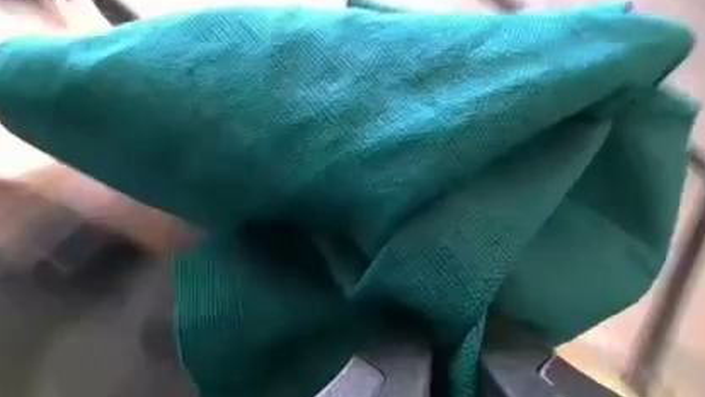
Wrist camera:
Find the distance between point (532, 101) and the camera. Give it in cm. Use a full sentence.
The estimated depth of point (532, 101) from the camera is 10.1 centimetres.
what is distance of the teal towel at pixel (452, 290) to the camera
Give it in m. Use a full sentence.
Measured from the camera, the teal towel at pixel (452, 290) is 0.089 metres away.
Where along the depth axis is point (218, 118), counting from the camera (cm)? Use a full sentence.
The camera sees point (218, 118) at a depth of 11.4 centimetres.
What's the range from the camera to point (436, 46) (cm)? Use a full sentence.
Point (436, 46) lies at roughly 11.3 centimetres from the camera.
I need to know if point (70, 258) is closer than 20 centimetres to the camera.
No
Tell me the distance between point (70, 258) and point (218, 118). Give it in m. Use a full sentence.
The straight-line distance between point (70, 258) and point (218, 118) is 0.234 metres.
